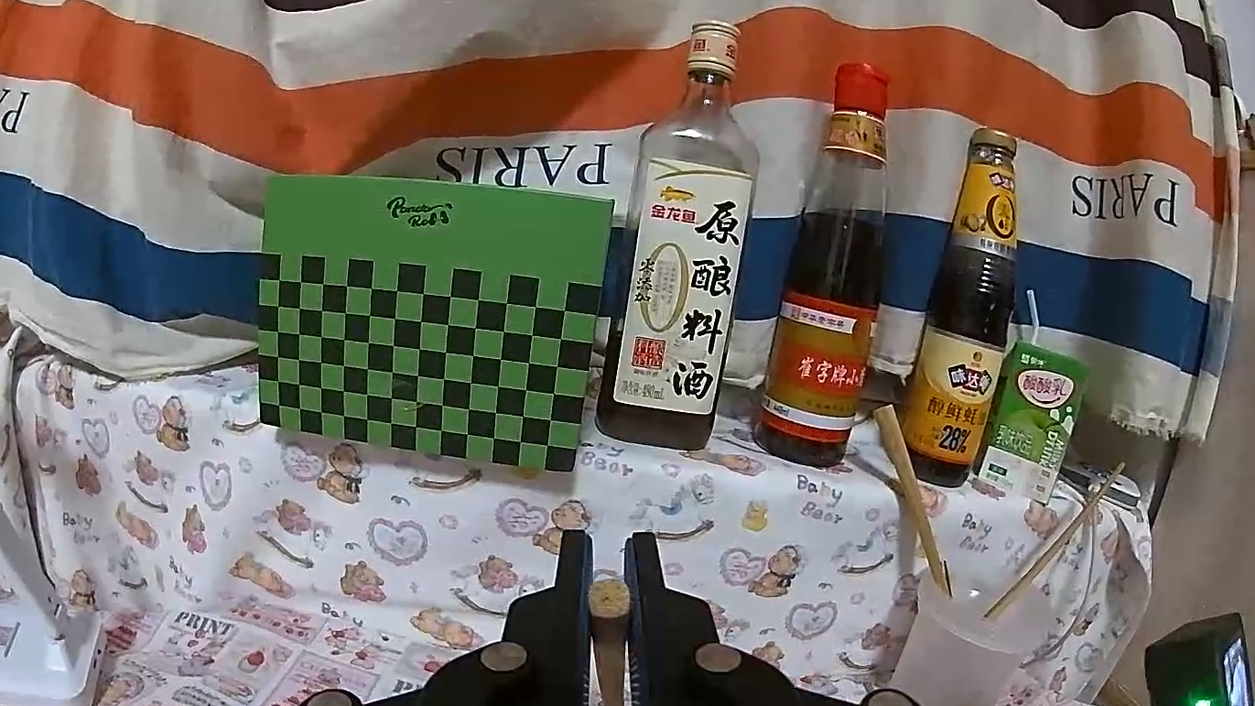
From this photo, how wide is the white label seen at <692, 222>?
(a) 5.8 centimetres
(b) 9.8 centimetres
a
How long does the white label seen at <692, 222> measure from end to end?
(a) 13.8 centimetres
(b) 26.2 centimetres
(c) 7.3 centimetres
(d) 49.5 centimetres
a
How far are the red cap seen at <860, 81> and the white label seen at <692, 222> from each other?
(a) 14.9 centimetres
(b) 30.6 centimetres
a
